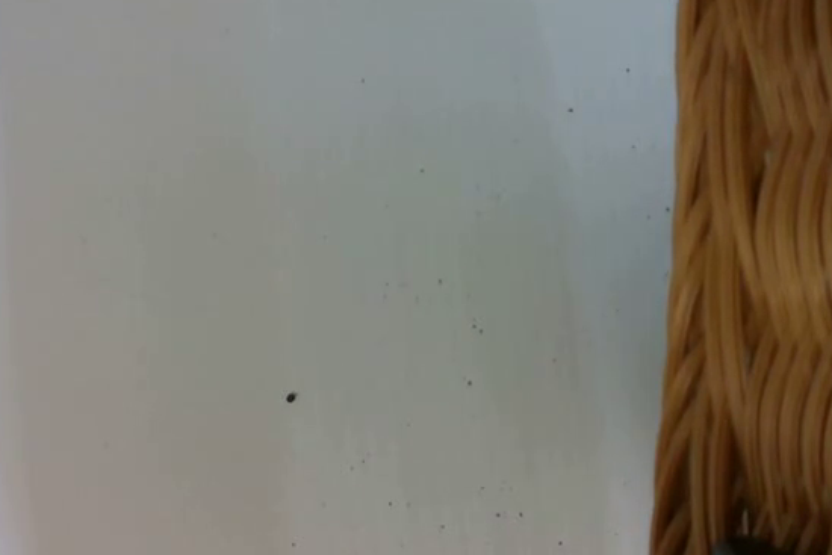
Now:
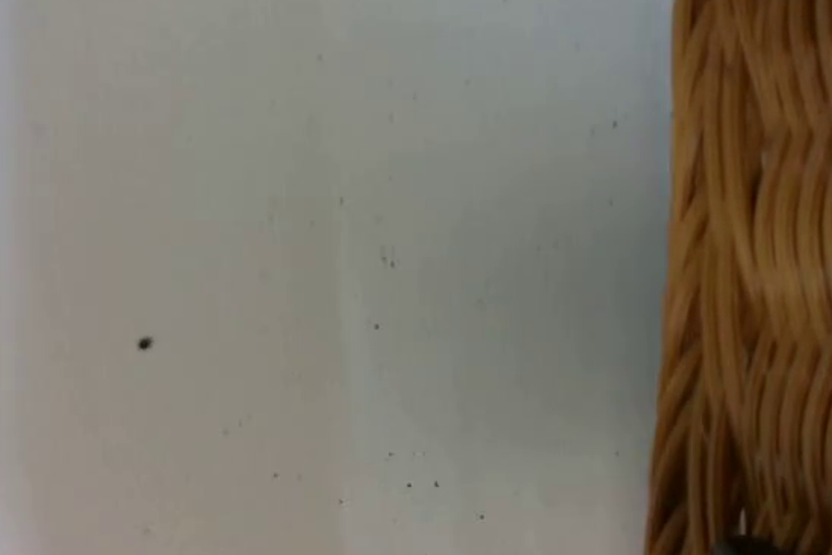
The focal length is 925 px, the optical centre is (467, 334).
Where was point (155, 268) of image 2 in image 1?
[303, 341]
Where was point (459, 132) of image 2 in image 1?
[537, 227]
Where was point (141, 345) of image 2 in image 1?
[292, 401]
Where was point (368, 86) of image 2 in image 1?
[464, 194]
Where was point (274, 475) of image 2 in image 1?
[393, 505]
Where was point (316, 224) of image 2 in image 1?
[424, 304]
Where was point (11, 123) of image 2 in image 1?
[202, 235]
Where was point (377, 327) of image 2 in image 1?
[473, 385]
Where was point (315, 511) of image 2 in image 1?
[425, 535]
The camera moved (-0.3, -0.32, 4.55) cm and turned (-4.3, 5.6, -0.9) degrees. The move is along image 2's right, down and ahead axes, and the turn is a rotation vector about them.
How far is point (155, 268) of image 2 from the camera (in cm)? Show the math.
Same point in image 1: (303, 341)
Lens distortion: small
Corrected for the turn = (303, 341) rotated by (4.3, -5.6, 0.9) degrees = (208, 267)
Shift in x = 208 - 155 = 53 px
Pixels from centre = 208 - 467 = -259 px
Depth = (focal length * move right - pixels from centre * move ahead) / shift = (925 * (-0.3) - (-259) * 4.55) / 53 = (-277.5 - (-1178.45)) / 53 = 900.95 / 53 = 17.0 cm
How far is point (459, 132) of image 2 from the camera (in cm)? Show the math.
Same point in image 1: (537, 227)
Lens distortion: small
Corrected for the turn = (537, 227) rotated by (4.3, -5.6, 0.9) degrees = (449, 157)
Shift in y = 157 - 132 = 25 px
Pixels from centre = 157 - 334 = -177 px
Depth = (focal length * move down - pixels from centre * move ahead) / shift = (925 * (-0.32) - (-177) * 4.55) / 25 = (-296 - (-805.35)) / 25 = 509.35 / 25 = 20.4 cm
